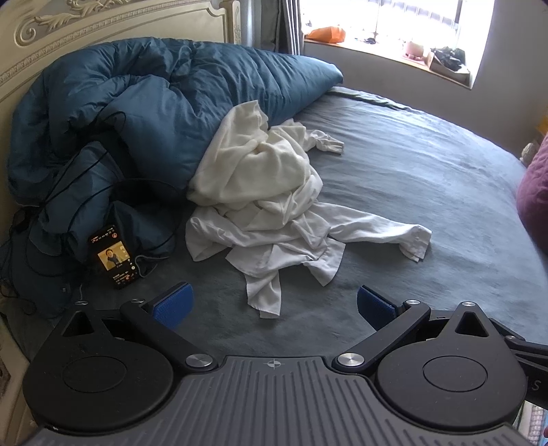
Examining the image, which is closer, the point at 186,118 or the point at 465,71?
the point at 186,118

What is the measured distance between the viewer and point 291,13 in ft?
4.63

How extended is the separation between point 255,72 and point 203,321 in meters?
0.85

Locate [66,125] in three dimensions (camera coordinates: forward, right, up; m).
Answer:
(0.464, -0.546, 0.263)

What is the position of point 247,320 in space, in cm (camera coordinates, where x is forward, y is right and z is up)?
(52.1, -6.0, -20.2)

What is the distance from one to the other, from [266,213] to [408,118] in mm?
997

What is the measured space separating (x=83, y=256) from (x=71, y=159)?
24.0 cm

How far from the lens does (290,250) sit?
622 millimetres

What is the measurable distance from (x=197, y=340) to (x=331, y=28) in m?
2.29

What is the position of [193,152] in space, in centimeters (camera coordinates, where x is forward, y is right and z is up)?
(61.9, -21.1, 18.7)

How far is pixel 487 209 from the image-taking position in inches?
28.69

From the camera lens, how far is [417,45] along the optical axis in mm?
1650

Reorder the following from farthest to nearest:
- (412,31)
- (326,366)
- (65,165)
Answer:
(412,31), (65,165), (326,366)

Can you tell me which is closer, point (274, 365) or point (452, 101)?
point (274, 365)

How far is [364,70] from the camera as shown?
5.630 feet

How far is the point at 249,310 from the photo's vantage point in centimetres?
53.6

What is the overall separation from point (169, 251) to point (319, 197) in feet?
1.46

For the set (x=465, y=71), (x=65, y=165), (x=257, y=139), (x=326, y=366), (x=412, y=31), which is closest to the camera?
(x=326, y=366)

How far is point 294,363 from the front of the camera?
62 millimetres

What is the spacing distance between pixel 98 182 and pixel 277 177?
46.3 cm

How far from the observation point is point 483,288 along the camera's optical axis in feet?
1.77

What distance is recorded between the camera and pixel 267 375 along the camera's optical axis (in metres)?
0.06
